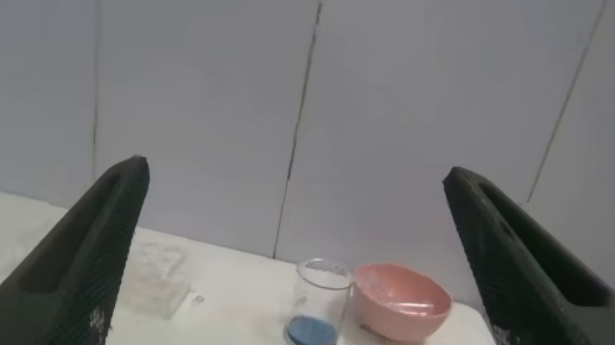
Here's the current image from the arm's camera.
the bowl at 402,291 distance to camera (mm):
662
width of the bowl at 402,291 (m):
0.128
